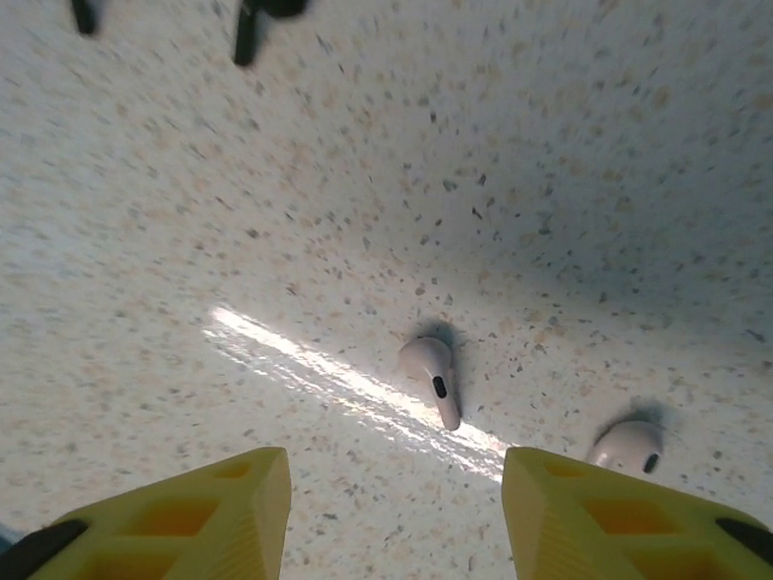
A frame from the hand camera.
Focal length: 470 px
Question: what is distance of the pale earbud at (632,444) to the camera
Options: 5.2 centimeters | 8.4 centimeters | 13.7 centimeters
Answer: 13.7 centimeters

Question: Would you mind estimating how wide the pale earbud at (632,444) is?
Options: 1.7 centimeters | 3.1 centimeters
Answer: 1.7 centimeters

